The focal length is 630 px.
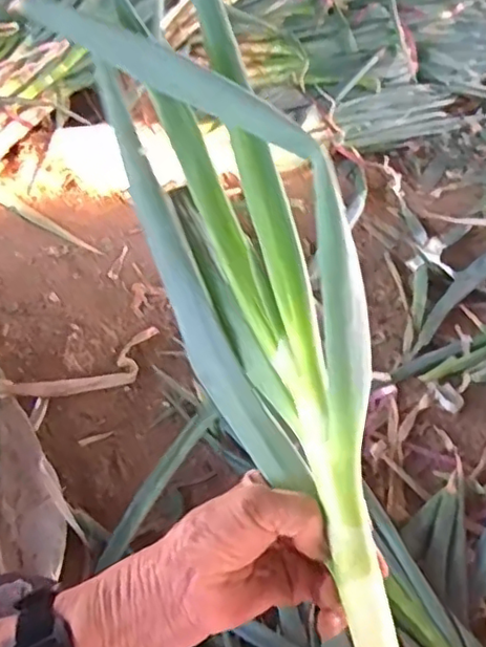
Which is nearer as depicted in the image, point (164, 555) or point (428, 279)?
point (164, 555)

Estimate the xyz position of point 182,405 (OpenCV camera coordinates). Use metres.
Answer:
(-0.103, 0.136, 1.029)

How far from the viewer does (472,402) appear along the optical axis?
41.86 inches

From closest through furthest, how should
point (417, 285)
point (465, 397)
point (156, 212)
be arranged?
point (156, 212)
point (465, 397)
point (417, 285)

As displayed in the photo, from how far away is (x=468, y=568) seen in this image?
86.2 cm

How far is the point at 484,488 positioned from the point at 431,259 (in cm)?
48.6

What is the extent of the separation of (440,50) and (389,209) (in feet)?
1.576

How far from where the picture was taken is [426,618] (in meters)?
0.779

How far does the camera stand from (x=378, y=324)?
120.5cm

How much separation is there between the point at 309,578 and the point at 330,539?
0.048 meters

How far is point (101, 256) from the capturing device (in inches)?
50.28

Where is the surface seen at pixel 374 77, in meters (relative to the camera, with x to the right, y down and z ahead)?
(0.304, -0.579, 1.524)

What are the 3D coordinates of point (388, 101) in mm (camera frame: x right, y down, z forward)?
(343, -529, 1544)

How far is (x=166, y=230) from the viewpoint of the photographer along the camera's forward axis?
43.1 centimetres

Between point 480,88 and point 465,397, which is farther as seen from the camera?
point 480,88

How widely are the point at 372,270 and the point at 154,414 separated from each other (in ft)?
1.861

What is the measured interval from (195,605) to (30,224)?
1.142 meters

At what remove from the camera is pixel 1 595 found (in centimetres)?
38.0

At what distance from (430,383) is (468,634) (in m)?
0.414

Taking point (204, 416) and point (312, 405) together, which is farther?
point (204, 416)

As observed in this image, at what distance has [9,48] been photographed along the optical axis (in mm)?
1312

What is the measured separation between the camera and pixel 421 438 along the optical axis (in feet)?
3.319

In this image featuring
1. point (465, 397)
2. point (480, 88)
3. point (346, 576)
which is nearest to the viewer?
point (346, 576)
